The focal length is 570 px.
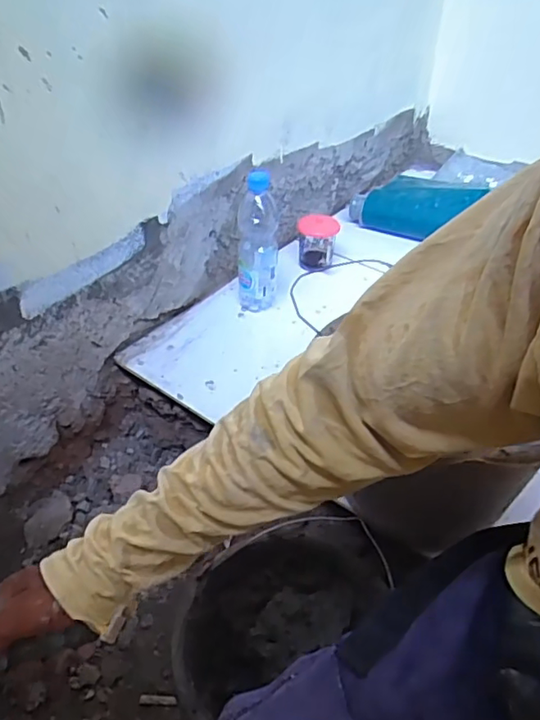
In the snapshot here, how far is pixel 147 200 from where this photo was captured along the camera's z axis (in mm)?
841

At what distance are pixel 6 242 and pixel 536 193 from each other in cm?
61.1

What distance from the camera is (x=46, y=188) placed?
2.273ft

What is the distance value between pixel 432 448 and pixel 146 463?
2.219ft

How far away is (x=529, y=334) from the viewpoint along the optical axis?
268 mm

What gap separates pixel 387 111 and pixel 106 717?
1.439 meters

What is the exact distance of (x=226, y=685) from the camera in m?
0.669

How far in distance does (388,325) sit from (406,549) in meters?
0.406

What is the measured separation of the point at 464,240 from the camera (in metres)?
0.318

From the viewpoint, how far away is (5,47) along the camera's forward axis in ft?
1.948

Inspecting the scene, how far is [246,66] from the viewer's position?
40.48 inches

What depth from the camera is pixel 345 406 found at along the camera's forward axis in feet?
1.218

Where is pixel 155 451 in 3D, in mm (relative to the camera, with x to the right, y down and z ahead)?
(-195, 155, 958)

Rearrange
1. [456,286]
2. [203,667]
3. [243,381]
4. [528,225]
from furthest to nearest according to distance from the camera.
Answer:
[243,381] > [203,667] > [456,286] > [528,225]

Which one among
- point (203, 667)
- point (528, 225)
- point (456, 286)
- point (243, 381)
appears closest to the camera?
point (528, 225)

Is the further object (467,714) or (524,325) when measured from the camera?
(467,714)

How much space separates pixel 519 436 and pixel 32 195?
60.2 centimetres

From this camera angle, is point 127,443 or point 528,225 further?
point 127,443

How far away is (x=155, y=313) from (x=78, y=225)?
231 millimetres

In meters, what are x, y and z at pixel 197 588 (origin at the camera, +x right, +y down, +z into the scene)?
(-0.080, 0.253, 0.628)

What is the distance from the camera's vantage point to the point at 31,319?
2.452 feet

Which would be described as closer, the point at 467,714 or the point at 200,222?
the point at 467,714

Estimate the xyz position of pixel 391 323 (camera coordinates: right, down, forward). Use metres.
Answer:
(0.072, -0.022, 0.345)
